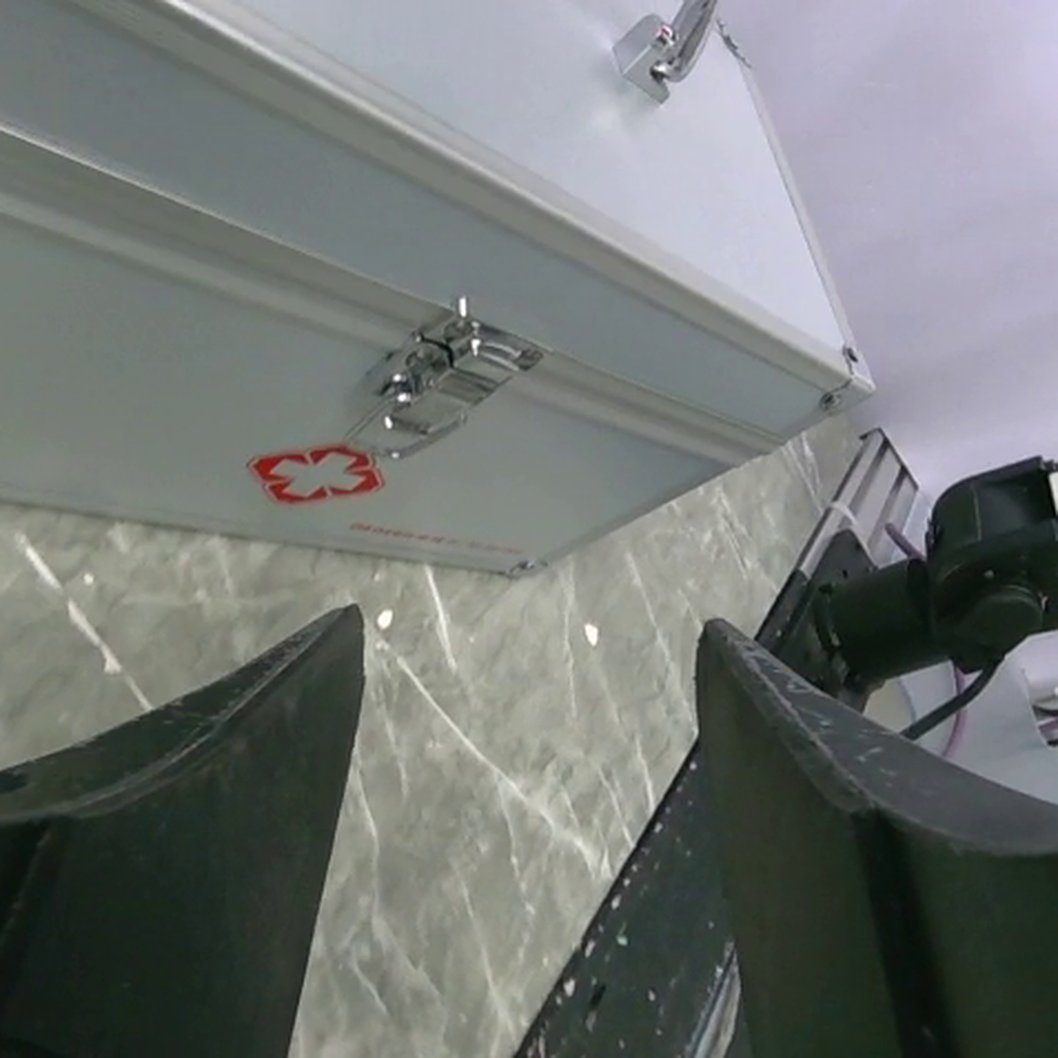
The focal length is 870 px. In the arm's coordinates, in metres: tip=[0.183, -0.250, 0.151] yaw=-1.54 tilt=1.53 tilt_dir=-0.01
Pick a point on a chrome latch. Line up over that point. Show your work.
Chrome latch: at (455, 360)
Where the gripper would land: (185, 816)
Gap right in the picture ≈ -0.011 m (measured parallel to the ground, though from here the point appears right of the landing spot)
Gap up in the picture ≈ 0.071 m
Picture right, in the arm's axes = (cos(yaw), sin(yaw)) = (cos(-1.54), sin(-1.54)) = (0.031, -1.000)
Picture up, in the arm's axes = (-sin(yaw), cos(yaw)) = (1.000, 0.031)
Move = gap right · picture right + gap up · picture up = -0.011 · (0.031, -1.000) + 0.071 · (1.000, 0.031) = (0.071, 0.013) m
Target = tip + move = (0.183, -0.250) + (0.071, 0.013) = (0.254, -0.237) m
Distance to move = √(0.071² + 0.013²) = 0.072 m
Lined up already (within 0.02 m)? 0.072 ≥ 0.02, so no
